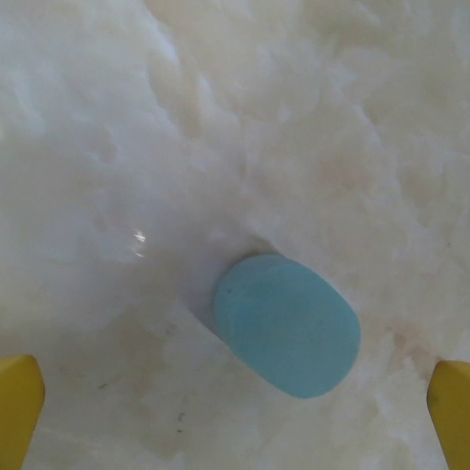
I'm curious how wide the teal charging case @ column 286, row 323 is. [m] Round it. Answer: ~0.04 metres
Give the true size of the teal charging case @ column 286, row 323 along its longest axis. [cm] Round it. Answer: ~6 centimetres
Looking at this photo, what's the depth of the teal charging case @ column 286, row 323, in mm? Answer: ~131 millimetres
